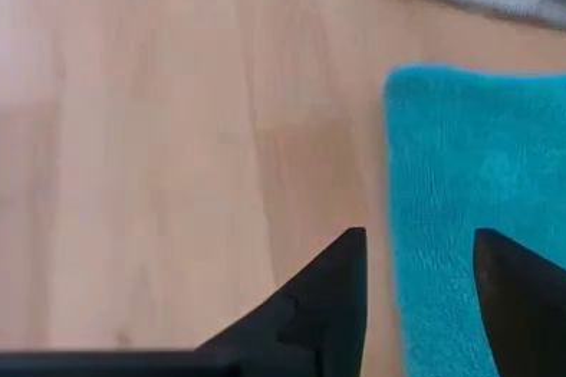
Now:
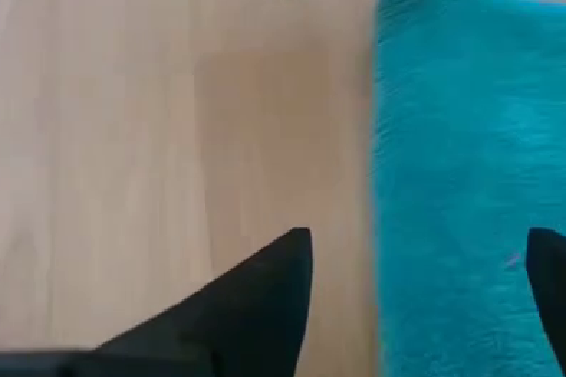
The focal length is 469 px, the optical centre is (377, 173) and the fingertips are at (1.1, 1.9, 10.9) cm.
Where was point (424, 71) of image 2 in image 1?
[423, 135]
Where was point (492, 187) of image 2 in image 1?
[476, 216]
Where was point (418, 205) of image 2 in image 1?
[424, 231]
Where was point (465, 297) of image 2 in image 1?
[458, 295]
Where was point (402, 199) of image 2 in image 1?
[412, 228]
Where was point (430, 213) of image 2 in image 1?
[432, 237]
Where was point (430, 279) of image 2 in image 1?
[434, 284]
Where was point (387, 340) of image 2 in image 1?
[406, 329]
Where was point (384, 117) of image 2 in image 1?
[395, 170]
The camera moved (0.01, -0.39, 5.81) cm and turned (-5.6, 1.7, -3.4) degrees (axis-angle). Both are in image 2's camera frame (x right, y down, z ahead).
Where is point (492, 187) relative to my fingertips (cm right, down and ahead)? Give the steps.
In image 1: (476, 216)
Lens distortion: small
Without the rotation = (476, 216) rotated by (5.6, -1.7, 3.4) degrees = (460, 175)
Disparity in x = 460 - 492 = -32 px
Pixels from centre = 460 - 377 = 83 px
Depth = (focal length × move right - pixels from centre × move ahead) / disparity = (469 × 0.01 - 83 × 5.81) / (-32) = (4.69 - 482.23) / (-32) = -477.54 / (-32) = 14.9 cm
Right of the camera = (x - centre x) × depth / focal length = (492 - 377) × 14.9 / 469 = 3.7 cm
Down from the camera = (y - centre y) × depth / focal length = (187 - 173) × 14.9 / 469 = 0.4 cm
Offset = (right, down, depth) - fingertips = (3.7, 0.4, 14.9) - (1.1, 1.9, 10.9) = (2.6, -1.5, 4.0) cm
Between the fingers? no
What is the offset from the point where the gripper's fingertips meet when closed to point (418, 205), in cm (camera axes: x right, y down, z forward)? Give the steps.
In image 1: (424, 231)
Lens distortion: small
Without the rotation = (424, 231) rotated by (5.6, -1.7, 3.4) degrees = (408, 187)
Disparity in y = 187 - 205 = -18 px
Pixels from centre = 187 - 173 = 14 px
Depth = (focal length × move down - pixels from centre × move ahead) / disparity = (469 × (-0.39) - 14 × 5.81) / (-18) = (-182.91 - 81.34) / (-18) = -264.25 / (-18) = 14.7 cm
Right of the camera = (x - centre x) × depth / focal length = (418 - 377) × 14.7 / 469 = 1.3 cm
Down from the camera = (y - centre y) × depth / focal length = (205 - 173) × 14.7 / 469 = 1.0 cm
Offset = (right, down, depth) - fingertips = (1.3, 1.0, 14.7) - (1.1, 1.9, 10.9) = (0.2, -0.9, 3.8) cm
Between the fingers? no
